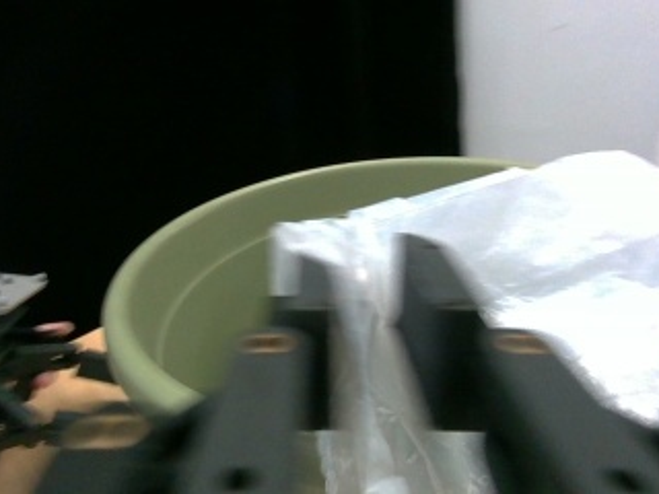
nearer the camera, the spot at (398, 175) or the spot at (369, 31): the spot at (398, 175)
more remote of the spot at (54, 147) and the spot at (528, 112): the spot at (528, 112)
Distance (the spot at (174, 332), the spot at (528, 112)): 1.76 metres
